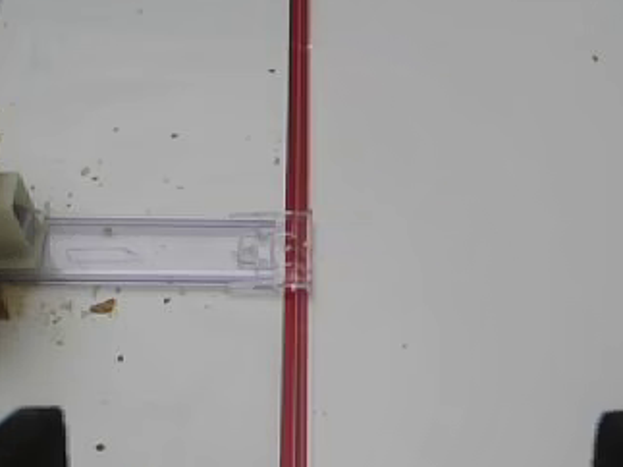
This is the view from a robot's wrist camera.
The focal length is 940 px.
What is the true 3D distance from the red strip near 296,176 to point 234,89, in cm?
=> 6.2 centimetres
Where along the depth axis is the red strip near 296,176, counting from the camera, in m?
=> 0.414 metres
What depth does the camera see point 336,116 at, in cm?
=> 43.7 centimetres
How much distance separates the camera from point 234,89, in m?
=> 0.447 metres
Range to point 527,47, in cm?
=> 46.6 centimetres
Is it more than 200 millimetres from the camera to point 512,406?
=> Yes
